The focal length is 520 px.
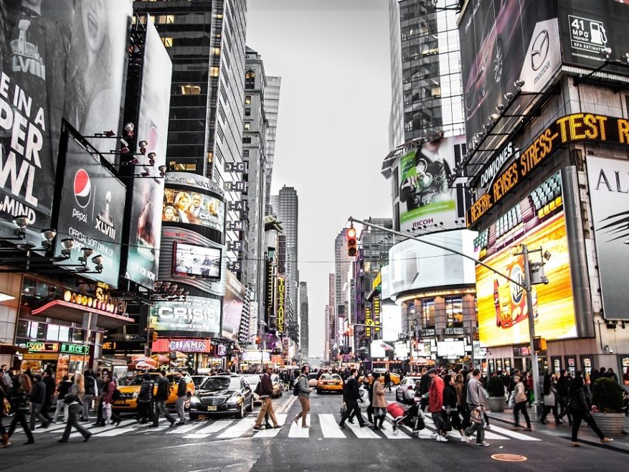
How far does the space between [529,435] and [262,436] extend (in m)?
7.88

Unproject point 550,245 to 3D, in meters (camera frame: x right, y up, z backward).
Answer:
(13.49, -0.56, -29.07)

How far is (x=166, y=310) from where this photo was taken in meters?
63.9

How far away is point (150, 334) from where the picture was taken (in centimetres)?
4122

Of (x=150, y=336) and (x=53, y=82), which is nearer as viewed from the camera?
(x=53, y=82)

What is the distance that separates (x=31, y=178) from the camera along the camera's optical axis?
905 inches

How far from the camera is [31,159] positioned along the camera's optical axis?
75.7ft

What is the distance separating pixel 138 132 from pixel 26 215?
1662 cm

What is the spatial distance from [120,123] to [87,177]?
7.85 metres

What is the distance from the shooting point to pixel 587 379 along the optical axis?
25041 mm

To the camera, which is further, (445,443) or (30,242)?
(30,242)

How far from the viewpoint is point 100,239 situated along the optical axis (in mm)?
29963

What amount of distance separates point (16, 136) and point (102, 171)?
946 cm

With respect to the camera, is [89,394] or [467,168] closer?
[89,394]

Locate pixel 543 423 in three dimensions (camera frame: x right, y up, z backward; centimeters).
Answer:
(829, -680, -1845)

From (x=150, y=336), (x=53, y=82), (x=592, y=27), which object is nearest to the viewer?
(x=53, y=82)

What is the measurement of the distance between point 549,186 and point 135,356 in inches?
1199

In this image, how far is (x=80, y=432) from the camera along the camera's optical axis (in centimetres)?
1366

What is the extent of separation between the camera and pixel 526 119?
32884mm

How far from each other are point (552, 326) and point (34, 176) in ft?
89.5

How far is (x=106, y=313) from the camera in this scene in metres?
34.6

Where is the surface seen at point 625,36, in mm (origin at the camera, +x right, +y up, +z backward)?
(19110, 12216, -31094)

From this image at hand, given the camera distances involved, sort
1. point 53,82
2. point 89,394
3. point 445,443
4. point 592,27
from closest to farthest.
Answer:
point 445,443, point 89,394, point 53,82, point 592,27
